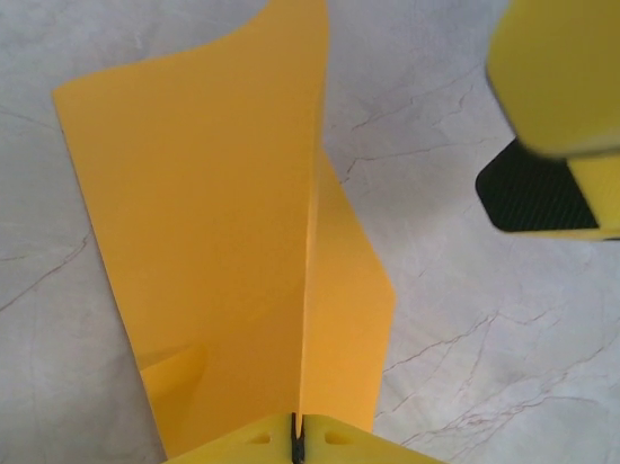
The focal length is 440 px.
[request] left or right for the orange-yellow paper near (251, 290)
[reply] left
[request] Along the approach axis, how far is the orange-yellow paper near (251, 290) ahead of the jaws? Measure in m.
[reply] 0.057
